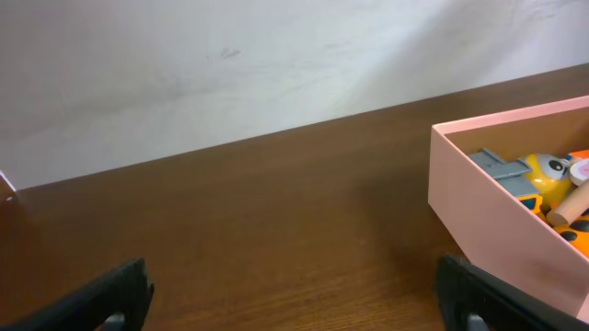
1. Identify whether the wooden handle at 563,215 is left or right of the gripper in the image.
Right
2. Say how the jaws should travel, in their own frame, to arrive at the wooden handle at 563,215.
Right by 21.7 centimetres / down by 6.8 centimetres / forward by 12.7 centimetres
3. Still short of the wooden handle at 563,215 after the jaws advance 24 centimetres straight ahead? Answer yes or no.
No
